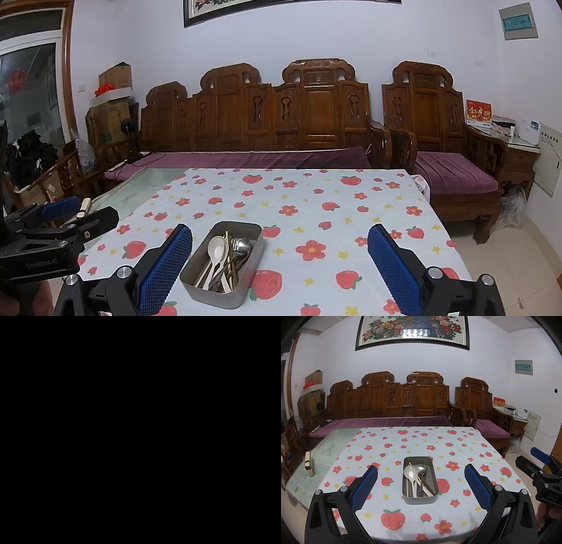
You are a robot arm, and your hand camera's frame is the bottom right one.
### What depth does the camera see the utensil tin near (420, 499) at? Answer in metres. Digits only.
0.305

### Distance from camera to pixel (367, 371) minus distance to the tablecloth near (421, 442): what is it? Answer in metres. Digits only.
0.593

### Need the camera-distance difference: pixel (498, 383) minus pixel (490, 462). Answer in metres. Digits only.
0.884

### Under 0.6 metres from the camera, pixel (486, 363)? True or false?
false

### What's the z-distance of pixel (337, 435) from the camera? Answer in metres. Digits only.
0.723

### Distance from camera: which is greater, pixel (447, 470) or pixel (387, 498)?
pixel (447, 470)

